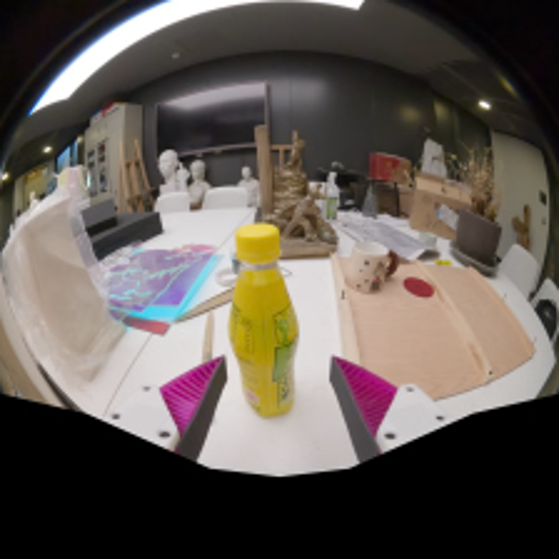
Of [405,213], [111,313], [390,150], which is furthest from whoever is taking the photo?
[390,150]

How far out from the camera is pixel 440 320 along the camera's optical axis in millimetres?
366

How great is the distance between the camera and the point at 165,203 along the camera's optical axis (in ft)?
5.519

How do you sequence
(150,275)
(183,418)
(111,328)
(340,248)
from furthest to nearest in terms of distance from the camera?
1. (340,248)
2. (150,275)
3. (111,328)
4. (183,418)

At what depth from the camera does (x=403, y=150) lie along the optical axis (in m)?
2.076

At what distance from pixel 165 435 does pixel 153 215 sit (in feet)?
3.185

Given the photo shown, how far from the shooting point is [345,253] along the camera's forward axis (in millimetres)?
659

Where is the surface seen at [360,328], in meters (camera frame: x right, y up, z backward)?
(0.146, -0.089, -0.370)

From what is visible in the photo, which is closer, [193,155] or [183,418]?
[183,418]

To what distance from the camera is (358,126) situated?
199.7 centimetres

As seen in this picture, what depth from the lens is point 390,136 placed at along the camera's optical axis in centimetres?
200.2

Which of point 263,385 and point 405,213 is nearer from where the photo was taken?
point 263,385

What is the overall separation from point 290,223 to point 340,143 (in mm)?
2163

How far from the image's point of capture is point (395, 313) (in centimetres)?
40.0

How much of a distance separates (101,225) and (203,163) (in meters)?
1.917

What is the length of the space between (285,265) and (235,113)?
2364mm

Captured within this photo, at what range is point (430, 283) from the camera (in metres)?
0.485

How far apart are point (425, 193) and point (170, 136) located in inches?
109.31

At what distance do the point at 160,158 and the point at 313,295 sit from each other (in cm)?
252.5

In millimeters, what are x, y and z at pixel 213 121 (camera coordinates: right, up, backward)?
(-784, 1860, -1977)

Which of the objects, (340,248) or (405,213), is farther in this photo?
(405,213)

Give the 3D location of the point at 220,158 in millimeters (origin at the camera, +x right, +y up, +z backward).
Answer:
(-719, 1467, -2304)

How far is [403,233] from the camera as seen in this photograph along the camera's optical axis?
31.81 inches
